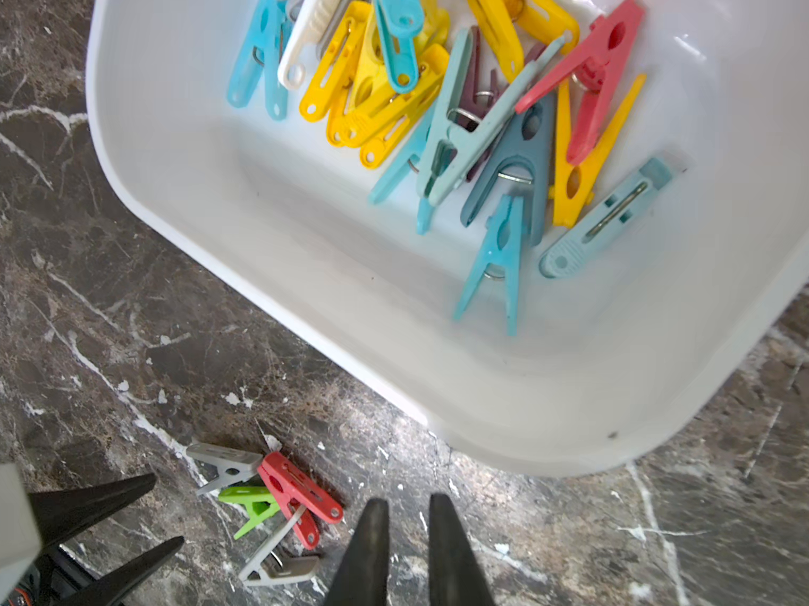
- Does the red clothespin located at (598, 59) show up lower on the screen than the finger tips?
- No.
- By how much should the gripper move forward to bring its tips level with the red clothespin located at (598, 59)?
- Approximately 8.8 centimetres.
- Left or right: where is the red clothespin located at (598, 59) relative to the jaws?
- Right.
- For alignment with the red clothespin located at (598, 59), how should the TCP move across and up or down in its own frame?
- Right 6.6 centimetres and up 10.6 centimetres.
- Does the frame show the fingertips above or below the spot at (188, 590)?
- Above.
